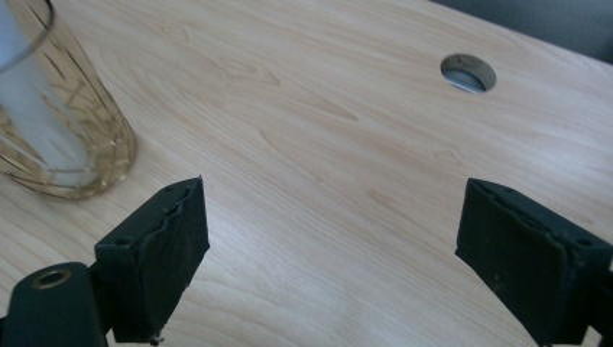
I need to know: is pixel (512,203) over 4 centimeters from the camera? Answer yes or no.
Yes

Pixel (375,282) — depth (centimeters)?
About 18.7 centimeters

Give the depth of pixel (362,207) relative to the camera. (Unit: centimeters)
About 21.0 centimeters

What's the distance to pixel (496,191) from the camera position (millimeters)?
About 82 millimeters

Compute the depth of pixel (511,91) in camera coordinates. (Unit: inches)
About 10.6 inches

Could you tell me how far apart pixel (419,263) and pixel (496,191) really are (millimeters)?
About 124 millimeters

